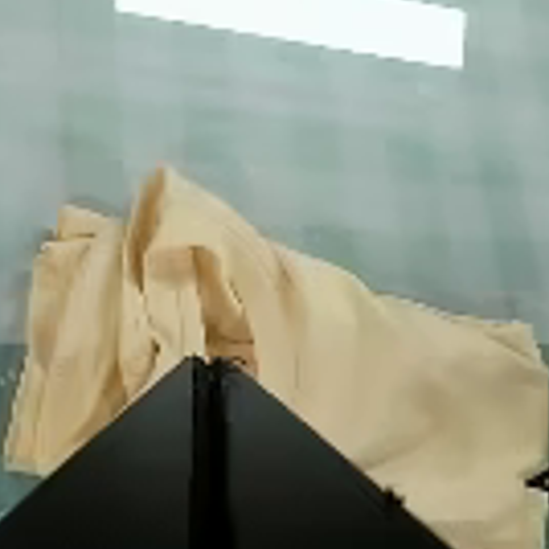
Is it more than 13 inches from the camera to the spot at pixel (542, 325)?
Yes.
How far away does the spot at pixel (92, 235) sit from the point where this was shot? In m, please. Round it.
Roughly 0.56 metres.
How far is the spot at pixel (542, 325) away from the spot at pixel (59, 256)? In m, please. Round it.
Estimated: 0.35 metres.
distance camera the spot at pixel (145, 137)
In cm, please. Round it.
I'd say 59 centimetres.
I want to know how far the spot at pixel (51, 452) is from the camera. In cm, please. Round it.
It's roughly 50 centimetres from the lens.
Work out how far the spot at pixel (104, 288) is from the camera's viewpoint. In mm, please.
540 millimetres or so.
